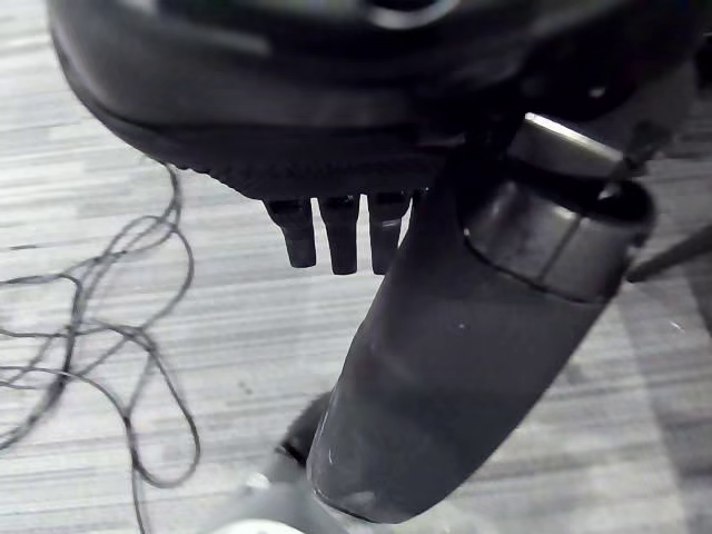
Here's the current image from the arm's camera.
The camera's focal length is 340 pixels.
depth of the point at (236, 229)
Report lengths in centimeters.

68.9

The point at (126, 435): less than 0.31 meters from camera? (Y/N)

N.

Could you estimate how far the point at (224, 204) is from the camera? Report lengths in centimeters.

70.7

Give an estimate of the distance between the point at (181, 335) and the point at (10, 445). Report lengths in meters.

0.320

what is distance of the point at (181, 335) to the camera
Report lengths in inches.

24.3

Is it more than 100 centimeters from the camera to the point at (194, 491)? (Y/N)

N.

